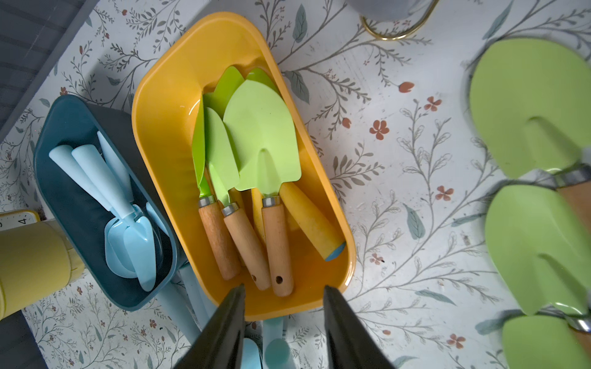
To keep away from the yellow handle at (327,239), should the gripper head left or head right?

left

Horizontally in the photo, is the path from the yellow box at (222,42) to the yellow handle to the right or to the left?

right

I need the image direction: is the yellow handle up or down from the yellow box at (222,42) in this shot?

down

